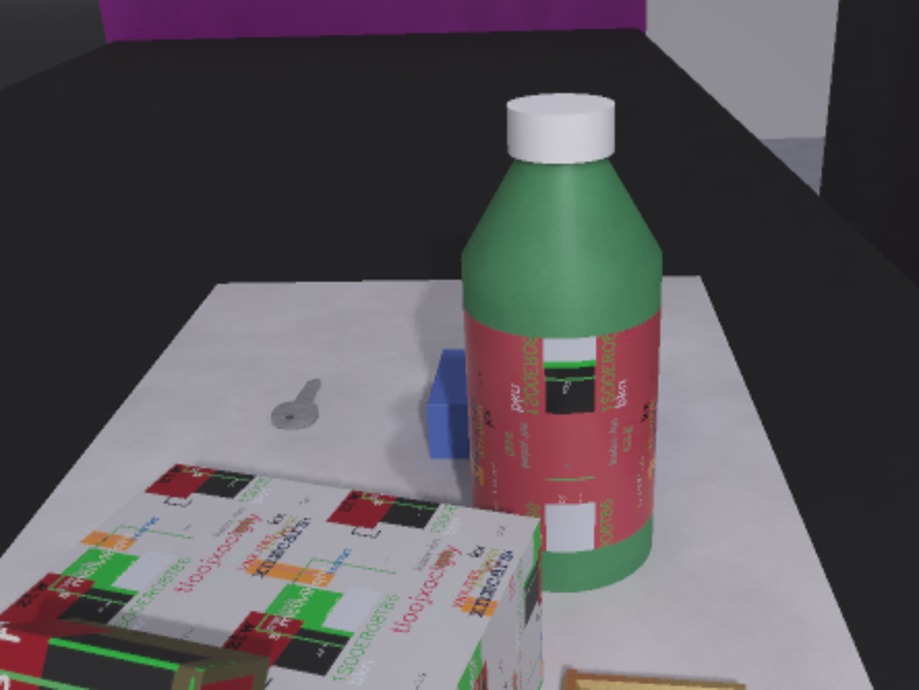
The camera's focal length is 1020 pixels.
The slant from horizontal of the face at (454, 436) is 90°.
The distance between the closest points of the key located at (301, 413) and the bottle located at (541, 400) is 9.8 cm.
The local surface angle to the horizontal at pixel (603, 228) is 60°.
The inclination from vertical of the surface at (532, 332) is 1°.
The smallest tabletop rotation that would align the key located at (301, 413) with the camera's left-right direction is 79°.
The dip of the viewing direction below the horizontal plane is 24°.
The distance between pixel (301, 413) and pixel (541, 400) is 16.1 cm.
